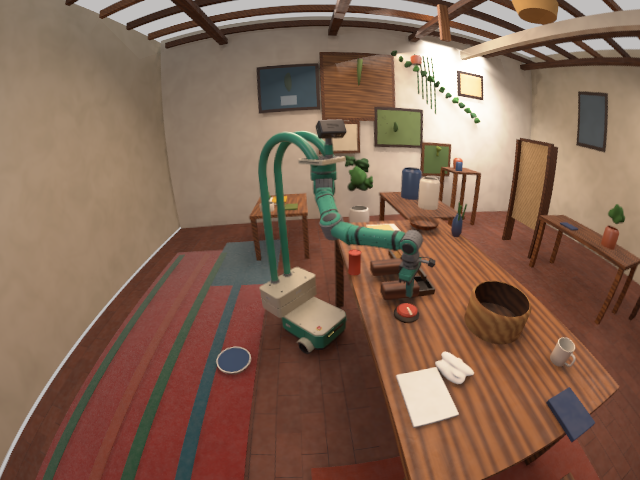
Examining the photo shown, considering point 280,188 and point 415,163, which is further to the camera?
point 415,163

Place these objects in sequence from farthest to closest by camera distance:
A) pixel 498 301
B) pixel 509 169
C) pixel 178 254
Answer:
pixel 509 169, pixel 178 254, pixel 498 301

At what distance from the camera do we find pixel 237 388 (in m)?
1.602

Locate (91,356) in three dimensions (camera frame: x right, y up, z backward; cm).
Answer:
(-212.7, -108.4, -167.4)

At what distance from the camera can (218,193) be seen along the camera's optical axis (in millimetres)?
4454

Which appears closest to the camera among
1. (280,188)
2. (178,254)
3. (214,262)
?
(280,188)

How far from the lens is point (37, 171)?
4.588ft

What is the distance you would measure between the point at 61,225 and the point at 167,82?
3135mm

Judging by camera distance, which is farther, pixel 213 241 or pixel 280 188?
pixel 213 241

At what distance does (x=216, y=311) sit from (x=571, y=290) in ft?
13.511

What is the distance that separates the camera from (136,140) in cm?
312.8

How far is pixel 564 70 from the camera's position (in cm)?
279.3

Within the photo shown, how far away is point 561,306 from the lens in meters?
2.025

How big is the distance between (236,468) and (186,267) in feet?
8.790

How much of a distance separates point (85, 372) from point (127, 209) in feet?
7.447

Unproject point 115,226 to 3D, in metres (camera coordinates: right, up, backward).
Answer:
(-2.624, 0.173, -2.730)

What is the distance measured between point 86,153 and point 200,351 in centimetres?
252.8

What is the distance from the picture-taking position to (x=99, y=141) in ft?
7.553

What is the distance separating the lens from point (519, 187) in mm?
3192

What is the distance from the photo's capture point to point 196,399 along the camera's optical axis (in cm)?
147.1

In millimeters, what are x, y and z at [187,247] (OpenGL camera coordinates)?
(-2075, -117, -3838)

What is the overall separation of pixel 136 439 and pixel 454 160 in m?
5.302

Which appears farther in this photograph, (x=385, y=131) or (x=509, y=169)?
(x=509, y=169)
